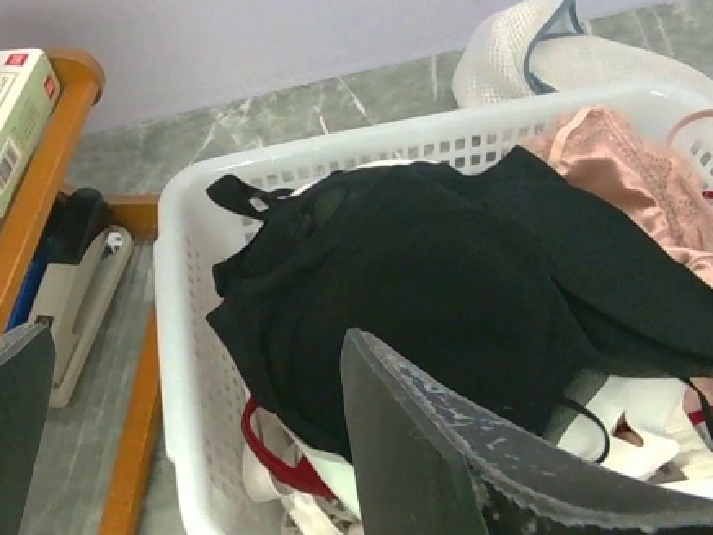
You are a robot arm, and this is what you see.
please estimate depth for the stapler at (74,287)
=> Roughly 45.0cm
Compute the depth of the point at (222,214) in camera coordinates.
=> Roughly 44.3cm
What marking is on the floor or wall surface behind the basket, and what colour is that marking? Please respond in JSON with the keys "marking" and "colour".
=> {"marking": "marble-like veins", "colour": "white"}
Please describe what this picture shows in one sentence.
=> A white plastic basket filled with garments, including a black one on top, stands beside a wooden frame holding a box and a stapler, with dark gripper fingers visible in the foreground.
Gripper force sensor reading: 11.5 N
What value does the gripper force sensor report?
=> The gripper force sensor reports 11.5 N.
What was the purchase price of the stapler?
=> The photo cannot show that.
